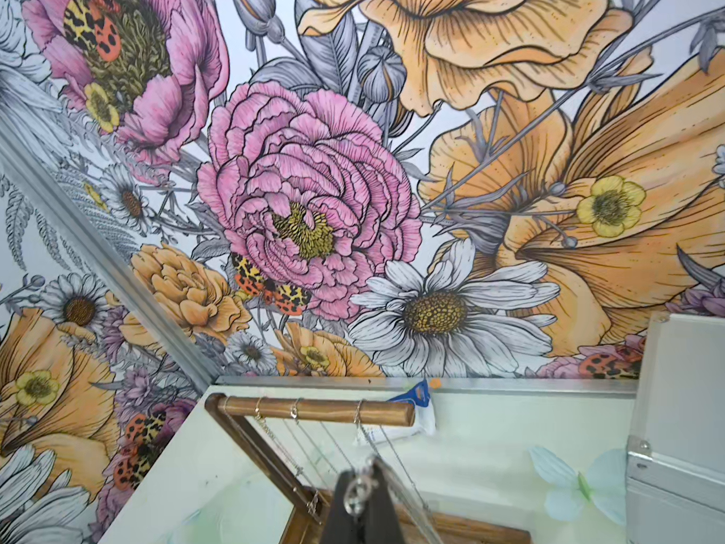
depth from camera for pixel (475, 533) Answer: Its depth is about 40.6 cm.
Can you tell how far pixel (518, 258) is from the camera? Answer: Roughly 44.7 cm from the viewpoint.
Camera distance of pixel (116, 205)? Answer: The depth is 65.1 cm.
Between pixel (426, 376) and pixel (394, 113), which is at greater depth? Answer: The farther one is pixel (426, 376).
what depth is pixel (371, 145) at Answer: Around 42.7 cm.
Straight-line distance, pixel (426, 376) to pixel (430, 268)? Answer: About 23.4 cm, straight-line.
